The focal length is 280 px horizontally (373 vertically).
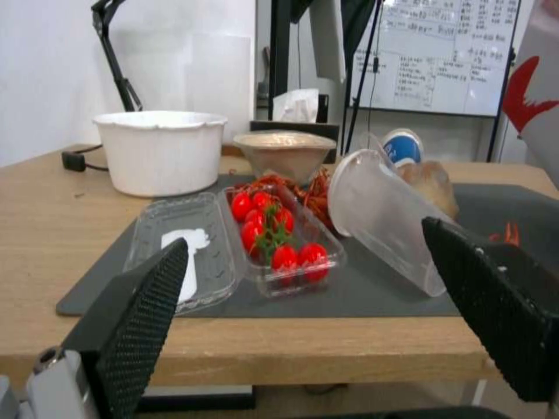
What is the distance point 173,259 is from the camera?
10.7cm

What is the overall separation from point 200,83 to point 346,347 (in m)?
0.665

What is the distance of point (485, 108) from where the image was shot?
8.828 ft

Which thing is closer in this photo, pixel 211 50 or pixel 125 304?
pixel 125 304

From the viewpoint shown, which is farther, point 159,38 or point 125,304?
point 159,38

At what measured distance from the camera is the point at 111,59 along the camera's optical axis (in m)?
0.637

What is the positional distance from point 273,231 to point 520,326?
251mm

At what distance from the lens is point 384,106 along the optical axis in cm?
257.0

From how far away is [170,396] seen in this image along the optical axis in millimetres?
999

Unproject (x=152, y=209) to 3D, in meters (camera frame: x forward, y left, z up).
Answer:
(0.366, 0.168, 0.006)

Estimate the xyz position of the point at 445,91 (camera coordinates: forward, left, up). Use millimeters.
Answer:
(2598, -1512, 861)

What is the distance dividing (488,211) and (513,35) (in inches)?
116.93

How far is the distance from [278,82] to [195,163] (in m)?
0.531

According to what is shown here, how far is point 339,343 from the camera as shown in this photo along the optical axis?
20.9 cm

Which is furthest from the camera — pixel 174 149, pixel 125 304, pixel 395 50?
pixel 395 50

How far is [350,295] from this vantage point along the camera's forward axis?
0.257 meters

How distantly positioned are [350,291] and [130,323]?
214 millimetres

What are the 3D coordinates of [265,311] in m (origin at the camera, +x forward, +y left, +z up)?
(0.233, 0.013, -0.059)

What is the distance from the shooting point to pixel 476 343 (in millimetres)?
212

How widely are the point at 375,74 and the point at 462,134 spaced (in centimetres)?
127.4

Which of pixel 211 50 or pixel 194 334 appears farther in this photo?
pixel 211 50

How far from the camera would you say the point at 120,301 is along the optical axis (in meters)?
0.081

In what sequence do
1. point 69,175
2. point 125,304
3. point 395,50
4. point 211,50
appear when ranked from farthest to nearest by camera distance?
point 395,50 > point 211,50 > point 69,175 > point 125,304
